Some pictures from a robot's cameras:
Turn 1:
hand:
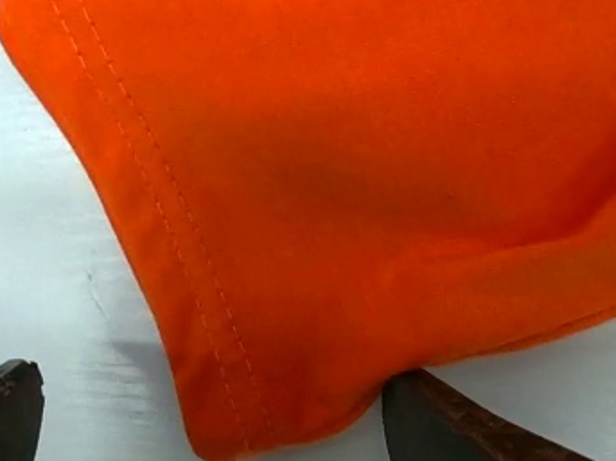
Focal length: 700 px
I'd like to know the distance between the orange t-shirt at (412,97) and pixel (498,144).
The segment joining the orange t-shirt at (412,97) and pixel (498,144) has a length of 17 millimeters.
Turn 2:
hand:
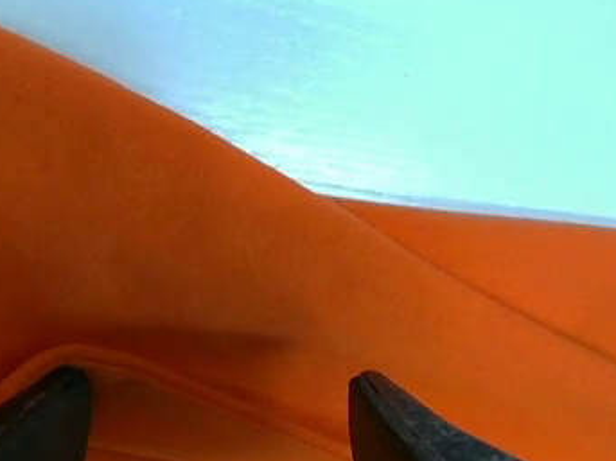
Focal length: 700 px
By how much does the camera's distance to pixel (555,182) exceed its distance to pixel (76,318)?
The front-to-back separation from pixel (76,318) back to pixel (555,182) is 57 millimeters.
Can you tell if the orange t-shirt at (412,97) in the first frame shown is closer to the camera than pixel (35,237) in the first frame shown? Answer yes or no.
yes
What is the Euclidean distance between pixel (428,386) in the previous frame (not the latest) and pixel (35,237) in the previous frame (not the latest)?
The vector from pixel (428,386) in the previous frame (not the latest) to pixel (35,237) in the previous frame (not the latest) has a length of 95 millimeters.
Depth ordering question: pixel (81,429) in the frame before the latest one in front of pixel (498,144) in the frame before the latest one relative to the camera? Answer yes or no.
no
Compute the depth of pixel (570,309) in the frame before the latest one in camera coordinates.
The range from the camera to pixel (570,309) in the frame before the latest one is 127 millimeters.
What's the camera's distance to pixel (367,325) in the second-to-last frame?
The depth of pixel (367,325) in the second-to-last frame is 139 millimeters.
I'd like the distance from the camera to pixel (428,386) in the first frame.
The estimated depth of pixel (428,386) in the first frame from the camera is 129 millimeters.
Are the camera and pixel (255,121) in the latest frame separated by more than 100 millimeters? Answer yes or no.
yes
